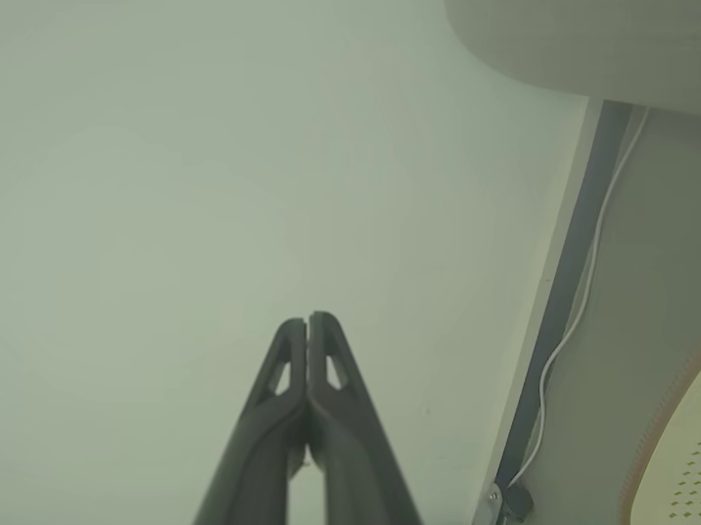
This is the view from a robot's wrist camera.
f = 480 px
Question: Say whether point (148, 5) is located less than 20cm from the camera that shot this. Reply YES or NO.
Answer: NO

Question: Need depth of point (70, 200) from the camera.
Answer: Roughly 59.0cm.

Question: Looking at this photo, what's the depth of point (628, 507)?
Answer: It's 48.5cm away.

Question: What distance separates point (249, 370) from the camera?
Answer: 76.1cm, roughly.

Question: Tell me the distance from the viewpoint to point (584, 278).
Answer: 79.8cm, roughly.

Question: Compute the depth of point (243, 102) in camera coordinates.
Answer: About 59.2cm.

Question: Calculate the distance from point (584, 278) to point (249, 370).
Answer: Just about 55.6cm.

